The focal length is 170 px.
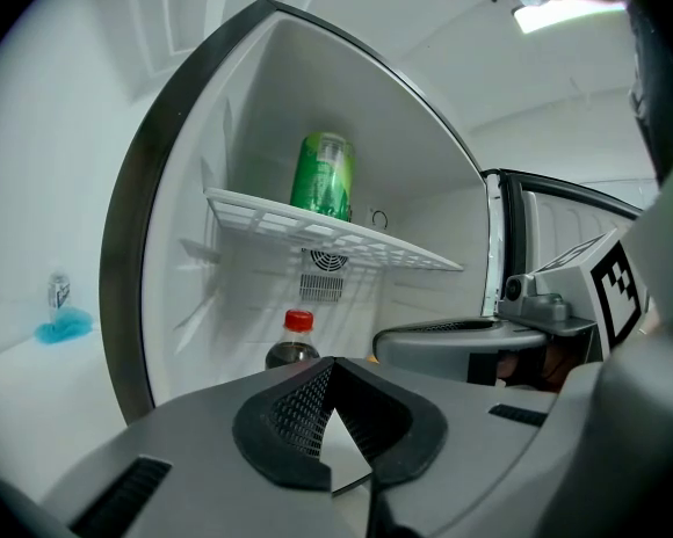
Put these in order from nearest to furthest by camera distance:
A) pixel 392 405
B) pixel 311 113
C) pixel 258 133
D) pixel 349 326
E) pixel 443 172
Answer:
1. pixel 392 405
2. pixel 311 113
3. pixel 258 133
4. pixel 443 172
5. pixel 349 326

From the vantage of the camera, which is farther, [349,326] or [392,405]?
[349,326]

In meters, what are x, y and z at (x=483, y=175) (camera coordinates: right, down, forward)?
(0.255, -0.163, 0.232)

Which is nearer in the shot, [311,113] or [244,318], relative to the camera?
[311,113]

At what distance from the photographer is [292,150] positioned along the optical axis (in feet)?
0.748

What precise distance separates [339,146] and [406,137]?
0.333 ft

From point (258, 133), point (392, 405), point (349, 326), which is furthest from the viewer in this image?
point (349, 326)

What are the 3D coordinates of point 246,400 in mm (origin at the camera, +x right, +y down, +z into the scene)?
(-33, 48, 51)

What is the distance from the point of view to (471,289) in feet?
0.829

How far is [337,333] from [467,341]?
0.287 m

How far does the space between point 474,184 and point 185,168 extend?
377 mm

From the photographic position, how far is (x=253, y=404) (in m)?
0.049

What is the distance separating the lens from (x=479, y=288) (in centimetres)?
24.3

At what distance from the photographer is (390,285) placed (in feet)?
1.282

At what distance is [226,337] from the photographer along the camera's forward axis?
9.11 inches

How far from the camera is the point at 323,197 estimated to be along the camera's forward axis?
0.160m

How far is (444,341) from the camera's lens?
0.084 m

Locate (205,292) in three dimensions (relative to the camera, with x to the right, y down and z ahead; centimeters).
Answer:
(-11.2, 2.0, 12.9)

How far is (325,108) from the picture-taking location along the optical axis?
15.5cm

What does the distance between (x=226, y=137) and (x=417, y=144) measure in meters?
0.225

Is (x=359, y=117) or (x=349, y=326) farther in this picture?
(x=349, y=326)

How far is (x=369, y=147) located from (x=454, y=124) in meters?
0.118

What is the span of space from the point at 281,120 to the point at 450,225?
31.9 centimetres
